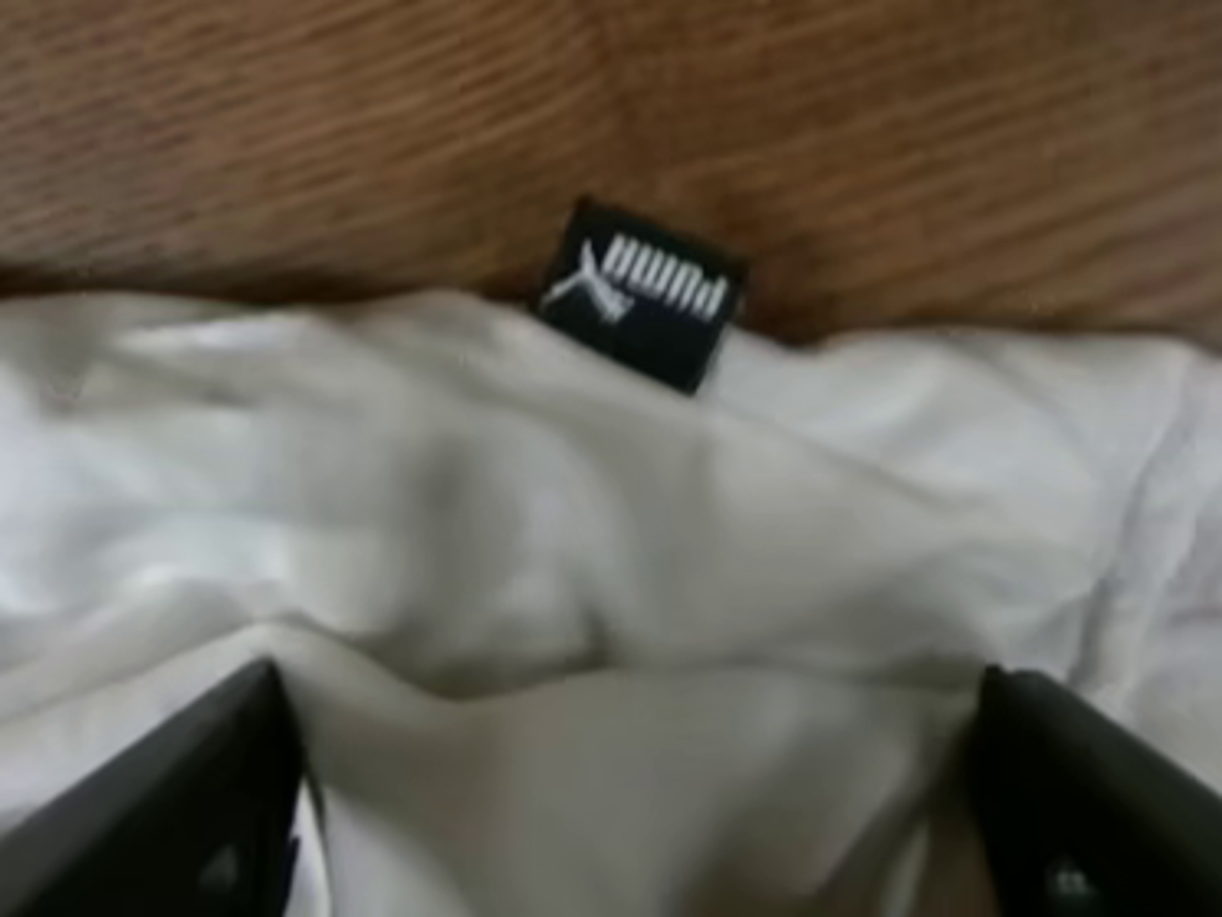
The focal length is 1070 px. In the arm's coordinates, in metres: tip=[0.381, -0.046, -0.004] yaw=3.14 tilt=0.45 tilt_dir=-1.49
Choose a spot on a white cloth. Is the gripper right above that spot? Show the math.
White cloth: pixel (629, 609)
Spot straight below the gripper: (658, 716)
Gap right in the picture ≈ -0.003 m
Gap up in the picture ≈ 0.010 m
Picture right, in the arm's axes = (cos(yaw), sin(yaw)) = (cos(3.14), sin(3.14)) = (-1.000, 0.002)
Picture up, in the arm's axes = (-sin(yaw), cos(yaw)) = (-0.002, -1.000)
Move = gap right × picture right + gap up × picture up = -0.003 × (-1.000, 0.002) + 0.010 × (-0.002, -1.000) = (0.003, -0.010) m
Target = tip + move = (0.381, -0.046) + (0.003, -0.010) = (0.384, -0.056) m
Length of the move = √(0.003² + (-0.010)²) = 0.010 m
Lined up (within 0.02 m)? 0.010 < 0.02, so yes
